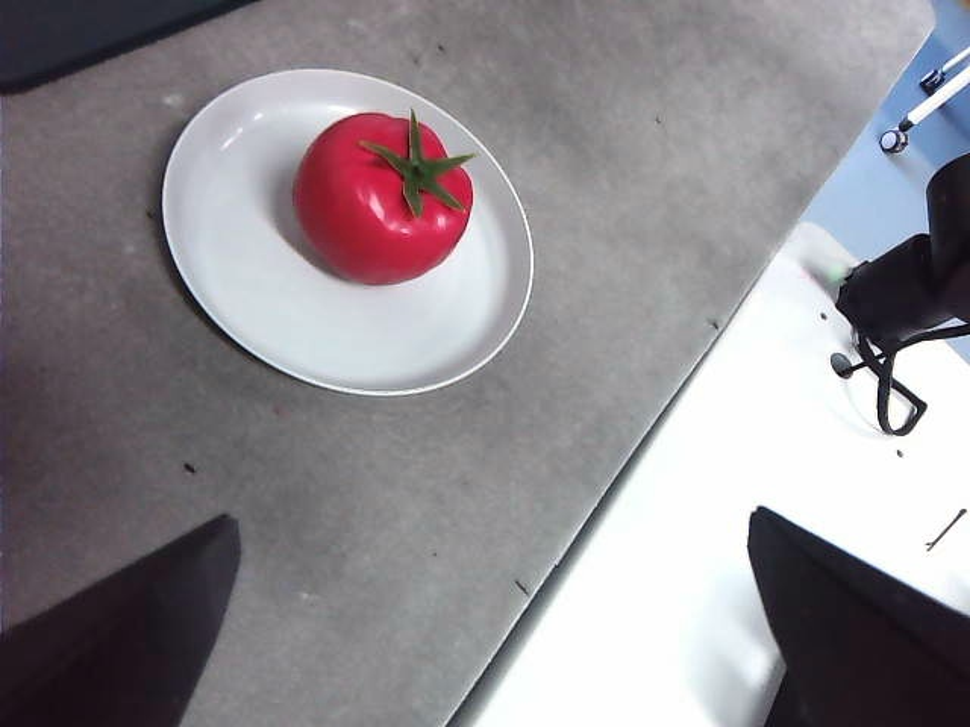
The axial distance from the jaws to the tomato seen at (x=382, y=203) is 21 centimeters.
The axial distance from the jaws to the plate seen at (x=413, y=336) is 23 centimeters.
Horizontally, the tomato seen at (x=382, y=203) is offset from the gripper to the left.
On the wrist cam picture, the tomato seen at (x=382, y=203) is away from where the fingers aim, vertically, by 3 centimeters up.
